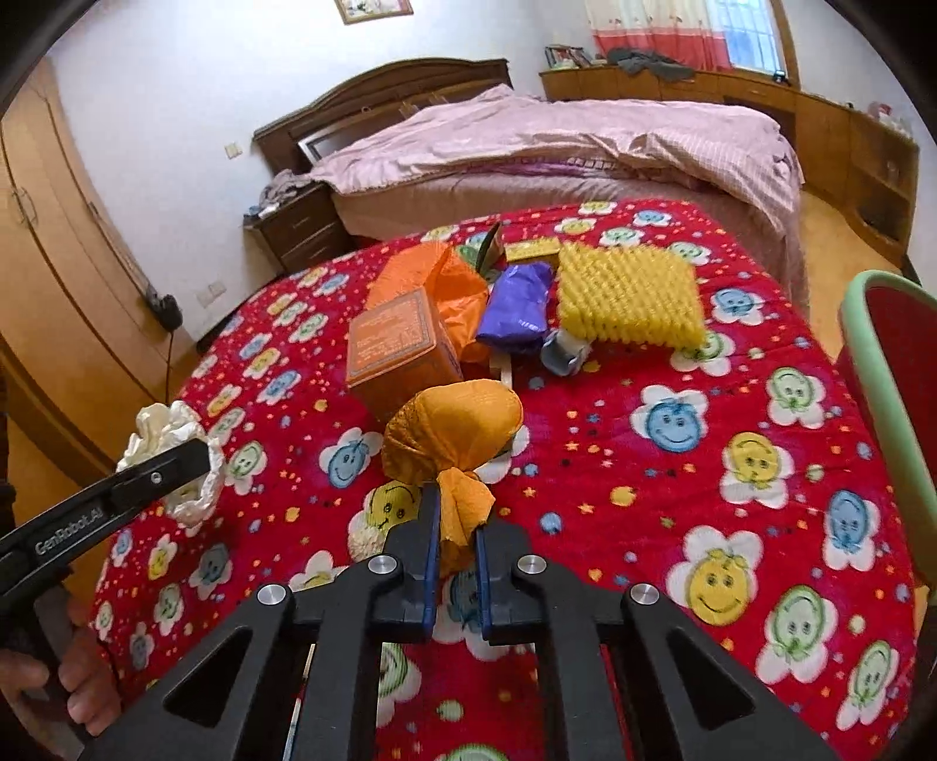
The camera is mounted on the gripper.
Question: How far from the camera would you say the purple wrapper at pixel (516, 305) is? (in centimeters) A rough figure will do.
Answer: Approximately 18 cm.

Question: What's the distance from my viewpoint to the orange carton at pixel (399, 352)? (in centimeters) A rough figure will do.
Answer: Approximately 15 cm.

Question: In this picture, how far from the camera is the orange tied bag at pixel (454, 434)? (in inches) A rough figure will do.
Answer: Approximately 5 in.

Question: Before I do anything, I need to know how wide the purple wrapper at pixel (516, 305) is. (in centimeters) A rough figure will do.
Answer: Approximately 3 cm.

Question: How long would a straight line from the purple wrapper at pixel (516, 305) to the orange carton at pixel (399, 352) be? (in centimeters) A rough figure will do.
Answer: Approximately 7 cm.

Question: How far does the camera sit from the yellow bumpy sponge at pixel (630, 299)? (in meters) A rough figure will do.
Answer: Approximately 0.16 m.

